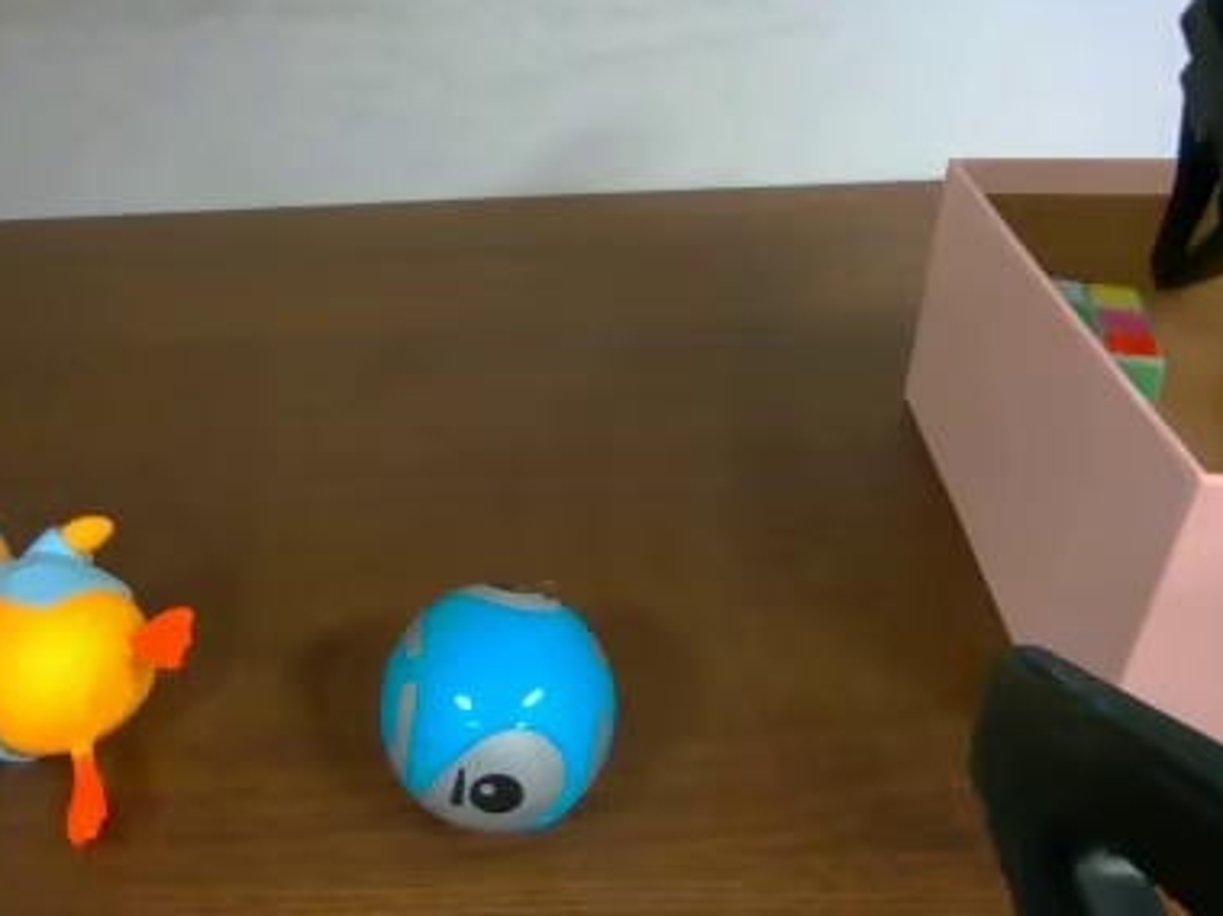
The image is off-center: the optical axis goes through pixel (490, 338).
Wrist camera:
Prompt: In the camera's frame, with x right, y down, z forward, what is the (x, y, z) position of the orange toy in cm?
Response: -11.8, 7.5, 27.2

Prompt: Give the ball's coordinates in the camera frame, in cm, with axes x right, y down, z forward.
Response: 0.2, 7.8, 24.4

